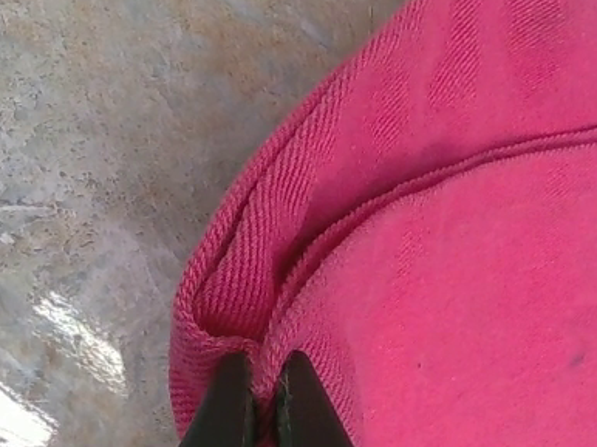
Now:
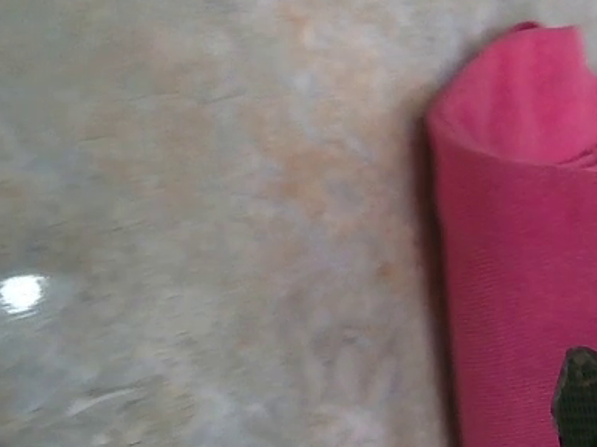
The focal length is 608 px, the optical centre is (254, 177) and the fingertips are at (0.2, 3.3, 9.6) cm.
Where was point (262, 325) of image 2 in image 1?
[174, 183]
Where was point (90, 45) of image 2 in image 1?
out of view
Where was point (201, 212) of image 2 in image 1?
[109, 74]
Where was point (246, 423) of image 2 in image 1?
[153, 263]
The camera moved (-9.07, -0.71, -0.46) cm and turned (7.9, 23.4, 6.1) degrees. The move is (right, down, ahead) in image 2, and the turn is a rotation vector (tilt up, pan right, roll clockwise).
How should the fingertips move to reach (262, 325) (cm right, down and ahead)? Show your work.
Same point in image 1: (174, 183)
Lens distortion: small
With the camera's turn undone = (174, 183) rotated by (-7.9, -23.4, -6.1) degrees = (-106, 301)
Shift in x = -106 - 262 = -368 px
Pixels from centre = -106 - 254 = -360 px
Depth = (focal length × move right - pixels from centre × move ahead) / shift = (608 × (-9.07) - (-360) × (-0.46)) / (-368) = (-5514.56 - 165.6) / (-368) = -5680.16 / (-368) = 15.4 cm
Right of the camera = (x - centre x) × depth / focal length = (262 - 254) × 15.4 / 608 = 0.2 cm
Down from the camera = (y - centre y) × depth / focal length = (325 - 177) × 15.4 / 608 = 3.7 cm
From the fingertips = (right, down, depth) - fingertips = (0.2, 3.7, 15.4) - (0.2, 3.3, 9.6) = (0.0, 0.4, 5.8) cm
Is that point where the fingertips would close? no
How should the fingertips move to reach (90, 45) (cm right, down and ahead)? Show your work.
Same point in image 1: out of view, so can't triangulate
Estimated depth ≈ 12.1 cm
Right of the camera = (x - centre x) × depth / focal length = (90 - 254) × 12.1 / 608 = -3.3 cm
Down from the camera = (y - centre y) × depth / focal length = (45 - 177) × 12.1 / 608 = -2.6 cm
From the fingertips = (right, down, depth) - fingertips = (-3.3, -2.6, 12.1) - (0.2, 3.3, 9.6) = (-3.5, -5.9, 2.5) cm
Is that point where the fingertips would close? no
